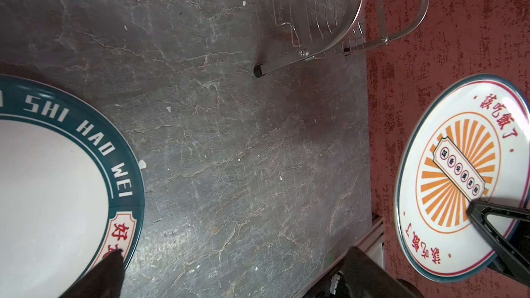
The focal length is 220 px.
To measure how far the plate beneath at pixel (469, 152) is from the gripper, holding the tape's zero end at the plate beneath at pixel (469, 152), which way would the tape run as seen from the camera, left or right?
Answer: left
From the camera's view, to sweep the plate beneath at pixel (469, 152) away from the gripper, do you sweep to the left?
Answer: no
